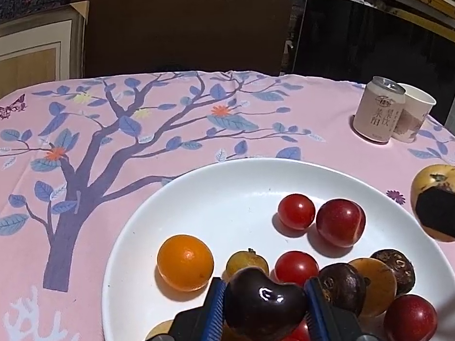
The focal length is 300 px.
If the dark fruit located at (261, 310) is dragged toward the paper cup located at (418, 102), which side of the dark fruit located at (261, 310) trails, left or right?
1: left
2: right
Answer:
1
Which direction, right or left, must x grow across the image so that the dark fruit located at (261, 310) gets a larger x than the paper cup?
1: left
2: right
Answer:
1
